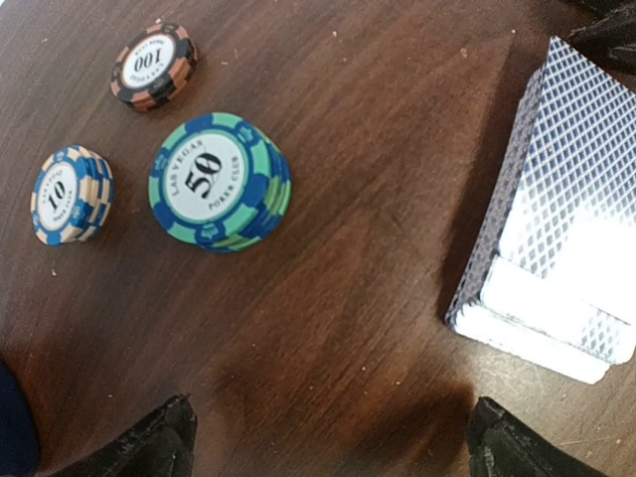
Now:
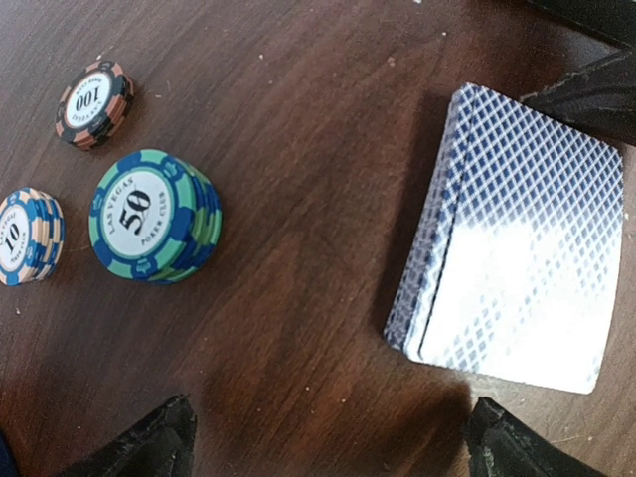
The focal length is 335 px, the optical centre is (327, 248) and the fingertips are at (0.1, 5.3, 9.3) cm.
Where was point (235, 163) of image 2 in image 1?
[306, 136]
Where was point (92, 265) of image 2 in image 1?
[143, 229]
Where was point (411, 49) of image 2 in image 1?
[483, 43]
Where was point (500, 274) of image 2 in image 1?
[566, 262]
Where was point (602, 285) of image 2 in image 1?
out of view
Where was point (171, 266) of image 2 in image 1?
[239, 234]
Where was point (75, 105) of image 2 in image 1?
[133, 66]
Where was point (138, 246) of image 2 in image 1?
[205, 211]
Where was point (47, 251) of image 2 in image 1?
[94, 212]
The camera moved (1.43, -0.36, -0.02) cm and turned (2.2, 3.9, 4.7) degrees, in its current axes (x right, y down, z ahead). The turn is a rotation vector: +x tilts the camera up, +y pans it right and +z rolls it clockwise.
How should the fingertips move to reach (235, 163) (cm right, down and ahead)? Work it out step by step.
Match in image 1: (306, 136)
Lens distortion: too large to triangulate
Depth ≈ 11.0 cm
Right of the camera ≈ -3.2 cm
Down from the camera ≈ -2.9 cm
From the fingertips = (right, down, depth) - fingertips = (-3.2, -2.9, 11.0) - (0.1, 5.3, 9.3) = (-3.3, -8.2, 1.7) cm
Is that point where the fingertips would close? no
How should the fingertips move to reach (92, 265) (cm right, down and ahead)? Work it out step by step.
Match in image 1: (143, 229)
Lens distortion: too large to triangulate
Depth ≈ 11.0 cm
Right of the camera ≈ -9.2 cm
Down from the camera ≈ 0.7 cm
From the fingertips = (right, down, depth) - fingertips = (-9.2, 0.7, 11.0) - (0.1, 5.3, 9.3) = (-9.3, -4.6, 1.7) cm
Is that point where the fingertips would close? no
